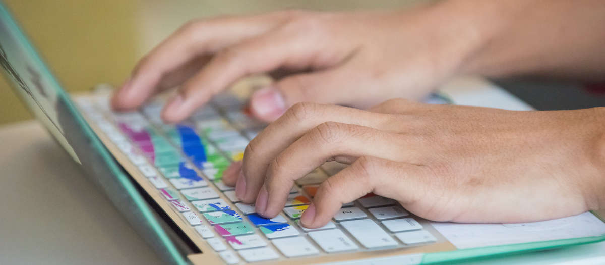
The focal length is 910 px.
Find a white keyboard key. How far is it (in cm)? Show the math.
Location: (368, 233)
Edge pixels: (342, 222), (396, 245)
Size in the image = √((396 - 342)² + (245 - 222)²) = 59 px
Physical size ≈ 2.8 cm
Distance = focal length × physical size / size in the image = 910 × 2.8 / 59 = 43.2 cm
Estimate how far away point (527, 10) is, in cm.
63.4
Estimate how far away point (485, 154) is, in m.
0.46
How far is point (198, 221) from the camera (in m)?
0.44
